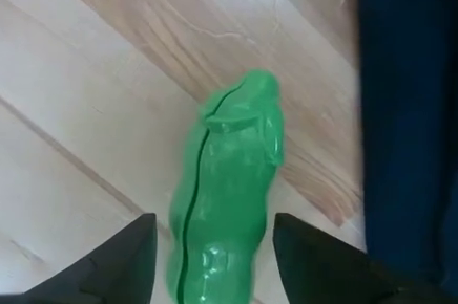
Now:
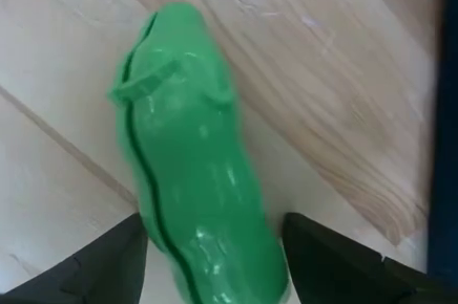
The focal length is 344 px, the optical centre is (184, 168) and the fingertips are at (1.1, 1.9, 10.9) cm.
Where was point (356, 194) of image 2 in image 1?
[302, 182]
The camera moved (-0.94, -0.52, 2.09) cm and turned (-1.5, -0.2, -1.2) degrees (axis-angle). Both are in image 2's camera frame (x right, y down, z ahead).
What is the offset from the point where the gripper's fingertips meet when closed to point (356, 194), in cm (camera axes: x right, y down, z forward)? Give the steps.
Match in image 1: (302, 182)
Lens distortion: small
With the camera's turn undone = (302, 182) rotated by (1.5, 0.2, 1.2) degrees = (303, 175)
Parallax in x = 303 - 356 = -53 px
Pixels from centre = 303 - 184 = 119 px
Depth = (focal length · move right - pixels from centre · move ahead) / parallax = (344 · (-0.94) - 119 · 2.09) / (-53) = (-323.36 - 248.71) / (-53) = -572.07 / (-53) = 10.8 cm
Right of the camera = (x - centre x) · depth / focal length = (356 - 184) · 10.8 / 344 = 5.4 cm
Down from the camera = (y - centre y) · depth / focal length = (194 - 168) · 10.8 / 344 = 0.8 cm
Offset = (right, down, depth) - fingertips = (5.4, 0.8, 10.8) - (1.1, 1.9, 10.9) = (4.3, -1.1, -0.1) cm
Would the fingertips close on that exact spot? maybe
